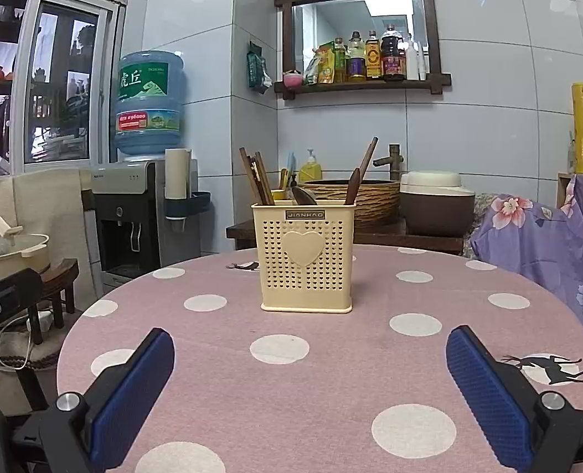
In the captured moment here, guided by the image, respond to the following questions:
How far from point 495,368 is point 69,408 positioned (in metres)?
0.114

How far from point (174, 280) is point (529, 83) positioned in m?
1.490

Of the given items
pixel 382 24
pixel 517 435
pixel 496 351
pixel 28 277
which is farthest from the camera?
pixel 382 24

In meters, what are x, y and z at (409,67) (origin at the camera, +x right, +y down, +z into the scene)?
(0.466, -0.682, 1.189)

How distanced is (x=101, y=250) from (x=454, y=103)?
1536mm

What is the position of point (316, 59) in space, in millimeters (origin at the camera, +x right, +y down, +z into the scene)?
(102, -763, 1326)

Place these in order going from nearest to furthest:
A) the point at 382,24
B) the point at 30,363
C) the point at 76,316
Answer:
1. the point at 30,363
2. the point at 76,316
3. the point at 382,24

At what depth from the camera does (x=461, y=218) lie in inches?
35.10

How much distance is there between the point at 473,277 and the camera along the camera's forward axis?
22.72 inches

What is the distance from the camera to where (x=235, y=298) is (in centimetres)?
54.5

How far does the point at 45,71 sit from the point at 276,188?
115.4 centimetres

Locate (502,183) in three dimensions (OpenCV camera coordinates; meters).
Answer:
(0.878, -0.220, 1.216)

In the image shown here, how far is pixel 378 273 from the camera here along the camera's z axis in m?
0.640

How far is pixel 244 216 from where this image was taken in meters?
1.319

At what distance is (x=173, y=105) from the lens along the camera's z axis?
1127 millimetres

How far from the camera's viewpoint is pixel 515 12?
1.003 m

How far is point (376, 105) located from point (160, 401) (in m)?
1.379

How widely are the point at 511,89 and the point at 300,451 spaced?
4.891ft

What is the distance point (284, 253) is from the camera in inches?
18.52

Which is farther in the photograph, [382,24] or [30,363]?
[382,24]

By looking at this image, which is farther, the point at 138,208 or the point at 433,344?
the point at 138,208

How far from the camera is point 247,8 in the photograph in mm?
1169

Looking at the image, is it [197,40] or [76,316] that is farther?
[197,40]
